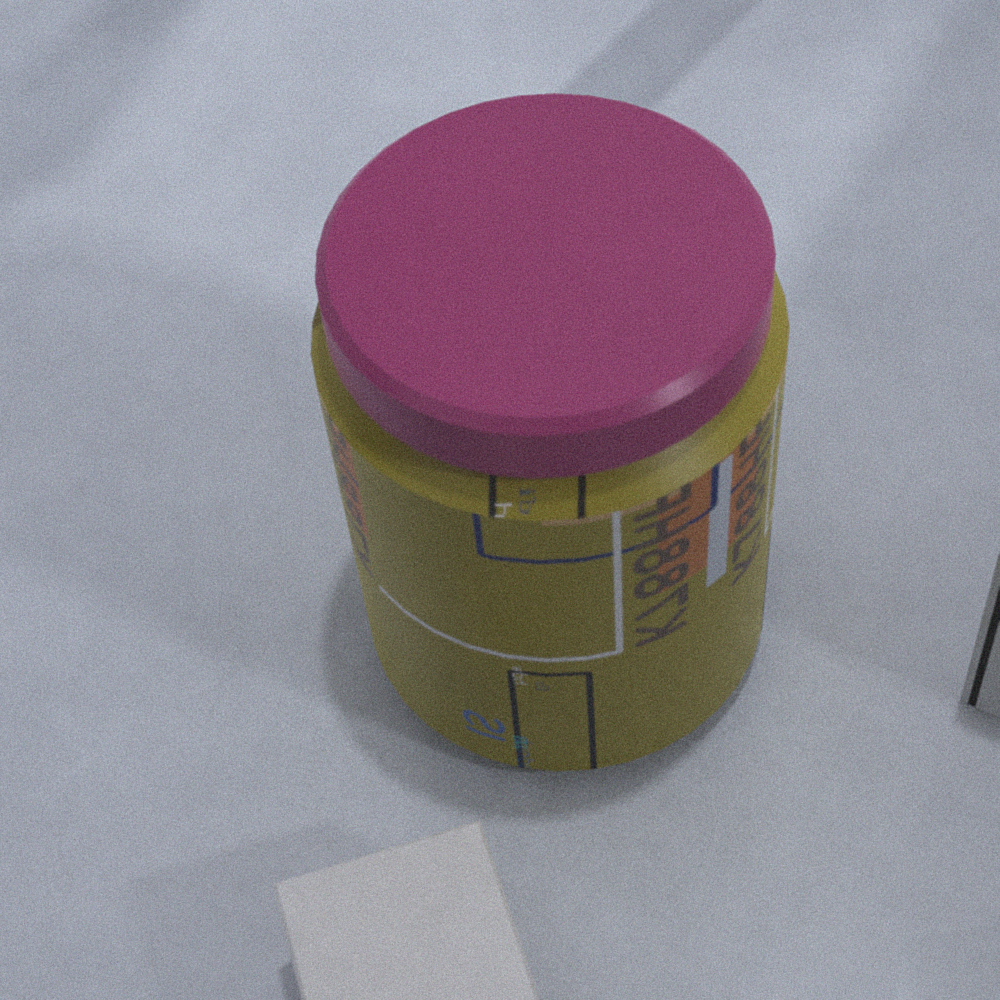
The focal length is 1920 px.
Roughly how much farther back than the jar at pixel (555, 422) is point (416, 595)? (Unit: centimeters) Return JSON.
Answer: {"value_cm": 4.7}
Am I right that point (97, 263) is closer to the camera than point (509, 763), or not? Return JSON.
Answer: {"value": false}
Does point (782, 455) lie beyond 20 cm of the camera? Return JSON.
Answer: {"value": true}
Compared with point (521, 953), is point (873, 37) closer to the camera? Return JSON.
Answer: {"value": false}
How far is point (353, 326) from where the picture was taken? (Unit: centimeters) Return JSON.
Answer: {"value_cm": 30.5}
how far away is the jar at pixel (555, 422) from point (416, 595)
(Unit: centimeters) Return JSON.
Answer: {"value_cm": 6.0}
